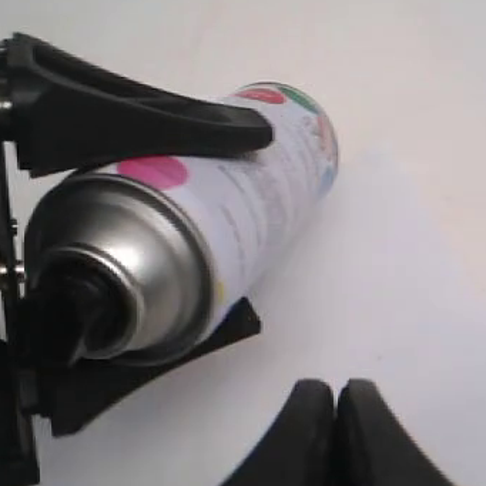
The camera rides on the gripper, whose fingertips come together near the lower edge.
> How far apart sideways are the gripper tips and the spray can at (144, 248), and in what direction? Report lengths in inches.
2.0 inches to the left
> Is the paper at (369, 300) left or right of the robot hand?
Right
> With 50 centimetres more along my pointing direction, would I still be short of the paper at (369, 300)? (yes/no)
No
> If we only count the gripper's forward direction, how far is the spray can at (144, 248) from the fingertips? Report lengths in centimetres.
Around 8.7 centimetres
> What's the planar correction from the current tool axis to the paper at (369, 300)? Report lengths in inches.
0.9 inches to the right, then 2.3 inches down
